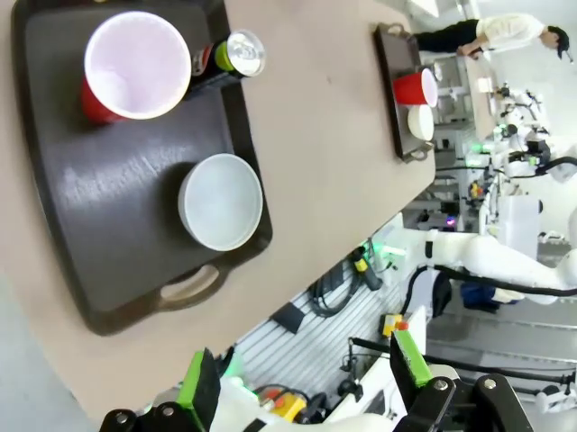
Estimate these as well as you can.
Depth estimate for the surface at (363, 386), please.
96.5 centimetres

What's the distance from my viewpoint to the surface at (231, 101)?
42.0 centimetres

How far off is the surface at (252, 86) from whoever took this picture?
46.5 centimetres

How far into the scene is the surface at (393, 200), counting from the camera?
83.6 centimetres

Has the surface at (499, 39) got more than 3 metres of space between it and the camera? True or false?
False

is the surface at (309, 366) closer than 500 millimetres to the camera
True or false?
False

